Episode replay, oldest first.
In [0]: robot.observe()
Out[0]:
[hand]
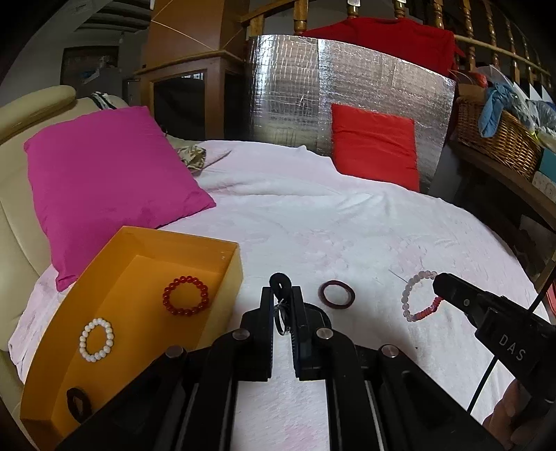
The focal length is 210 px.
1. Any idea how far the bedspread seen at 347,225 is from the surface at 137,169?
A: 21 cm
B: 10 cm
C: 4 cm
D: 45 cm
D
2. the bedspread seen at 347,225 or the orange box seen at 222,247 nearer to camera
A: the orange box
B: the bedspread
A
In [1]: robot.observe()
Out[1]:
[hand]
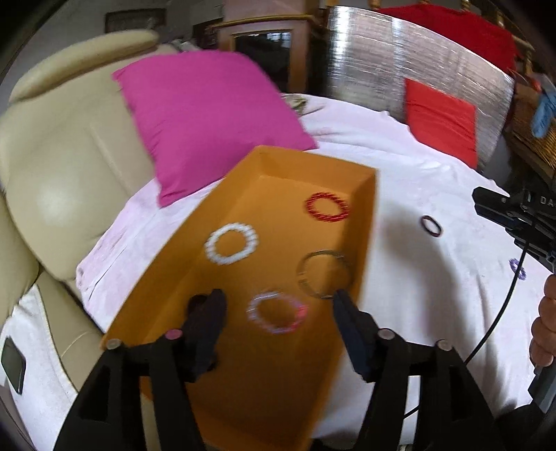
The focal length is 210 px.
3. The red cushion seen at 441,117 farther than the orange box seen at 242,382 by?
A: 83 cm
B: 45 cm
B
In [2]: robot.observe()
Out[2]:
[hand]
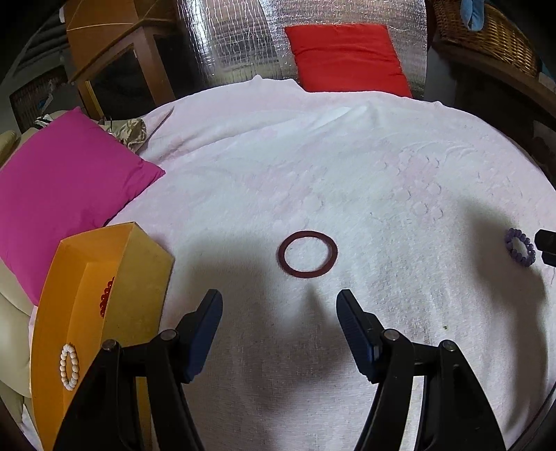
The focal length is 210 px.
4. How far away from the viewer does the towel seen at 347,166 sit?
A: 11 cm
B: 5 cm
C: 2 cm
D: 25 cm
D
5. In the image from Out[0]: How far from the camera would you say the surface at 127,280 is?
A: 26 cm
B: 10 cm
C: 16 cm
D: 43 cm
A
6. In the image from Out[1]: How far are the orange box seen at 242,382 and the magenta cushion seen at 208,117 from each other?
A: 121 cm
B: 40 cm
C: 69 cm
B
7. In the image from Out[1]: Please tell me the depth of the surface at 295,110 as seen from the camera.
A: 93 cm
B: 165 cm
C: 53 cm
C
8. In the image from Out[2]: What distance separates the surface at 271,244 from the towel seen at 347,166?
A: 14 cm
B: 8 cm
A
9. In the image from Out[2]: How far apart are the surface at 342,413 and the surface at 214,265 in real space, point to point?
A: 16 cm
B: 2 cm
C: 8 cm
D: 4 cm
A
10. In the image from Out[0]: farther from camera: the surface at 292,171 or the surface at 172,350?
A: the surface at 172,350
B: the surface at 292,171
B
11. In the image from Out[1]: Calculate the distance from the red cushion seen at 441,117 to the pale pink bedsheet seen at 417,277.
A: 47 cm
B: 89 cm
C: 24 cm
B
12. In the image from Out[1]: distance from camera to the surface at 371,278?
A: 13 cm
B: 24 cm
B
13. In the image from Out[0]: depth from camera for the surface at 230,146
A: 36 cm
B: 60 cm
B
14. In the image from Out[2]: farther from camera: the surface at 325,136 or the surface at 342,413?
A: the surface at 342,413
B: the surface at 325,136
B
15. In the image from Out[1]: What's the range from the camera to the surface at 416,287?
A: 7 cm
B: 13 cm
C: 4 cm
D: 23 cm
D
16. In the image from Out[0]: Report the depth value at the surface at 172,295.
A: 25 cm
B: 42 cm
A
